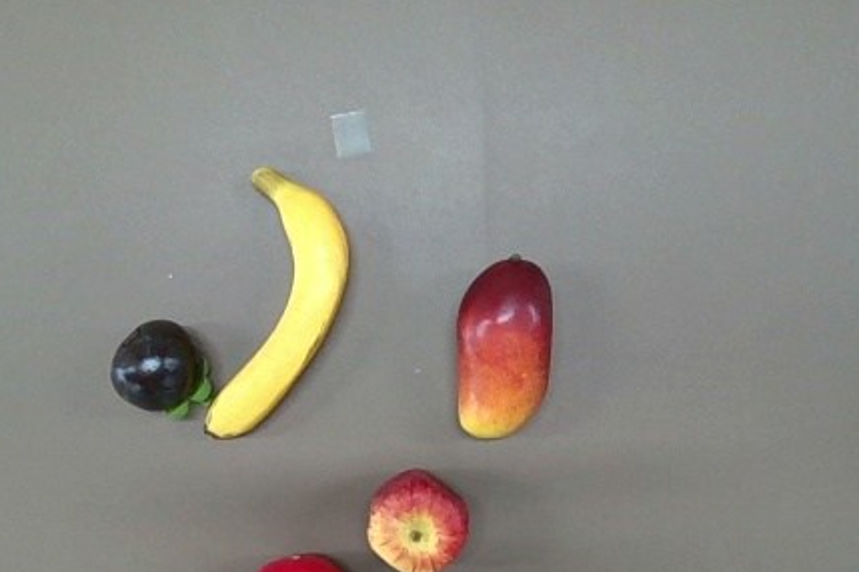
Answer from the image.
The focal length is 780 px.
A pointer held at the red streaked fruit @ (417,525) should indicate the banana. Which way in the image does it aim horizontally, right or left?
[a] right
[b] left
b
Turning the image 90 degrees counterclockwise, in which half would the banana land, top or bottom?
[a] top
[b] bottom
b
